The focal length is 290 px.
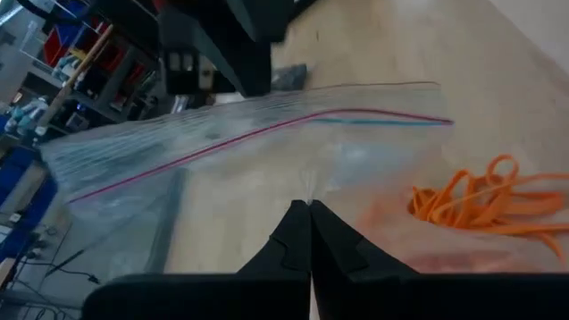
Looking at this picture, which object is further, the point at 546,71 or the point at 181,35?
the point at 546,71

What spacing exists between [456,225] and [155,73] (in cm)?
442.9

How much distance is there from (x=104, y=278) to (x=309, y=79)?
8.708 ft

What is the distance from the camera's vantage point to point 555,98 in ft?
0.599

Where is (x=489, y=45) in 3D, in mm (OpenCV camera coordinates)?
(167, -94, 233)

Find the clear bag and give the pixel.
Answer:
[265, 152]

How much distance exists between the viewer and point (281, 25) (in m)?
0.104

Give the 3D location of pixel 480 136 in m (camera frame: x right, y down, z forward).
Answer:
(0.139, -0.017, 0.203)

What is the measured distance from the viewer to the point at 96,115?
3.266 meters

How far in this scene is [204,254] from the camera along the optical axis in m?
0.363

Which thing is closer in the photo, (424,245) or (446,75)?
(424,245)

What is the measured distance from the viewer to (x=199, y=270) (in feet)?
1.153

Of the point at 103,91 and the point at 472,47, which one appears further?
the point at 103,91

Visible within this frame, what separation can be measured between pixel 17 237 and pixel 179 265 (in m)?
4.864

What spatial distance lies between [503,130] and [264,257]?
205 millimetres

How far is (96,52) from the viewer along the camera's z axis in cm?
331.5

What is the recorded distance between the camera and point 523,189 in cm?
16.8

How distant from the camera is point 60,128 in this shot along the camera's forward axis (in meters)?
3.109
